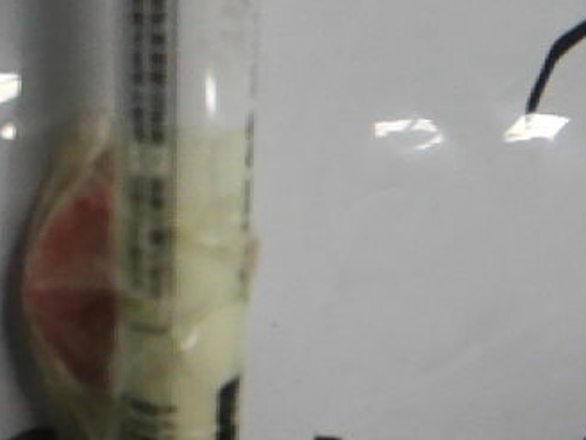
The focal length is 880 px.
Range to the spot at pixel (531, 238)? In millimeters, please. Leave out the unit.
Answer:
149
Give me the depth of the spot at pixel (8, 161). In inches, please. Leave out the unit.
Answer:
4.0
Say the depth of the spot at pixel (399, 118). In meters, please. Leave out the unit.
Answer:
0.130
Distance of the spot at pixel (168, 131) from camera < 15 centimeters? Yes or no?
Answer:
yes
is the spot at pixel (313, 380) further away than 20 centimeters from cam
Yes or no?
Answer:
no
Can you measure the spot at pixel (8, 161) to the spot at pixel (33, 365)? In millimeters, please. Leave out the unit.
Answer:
27
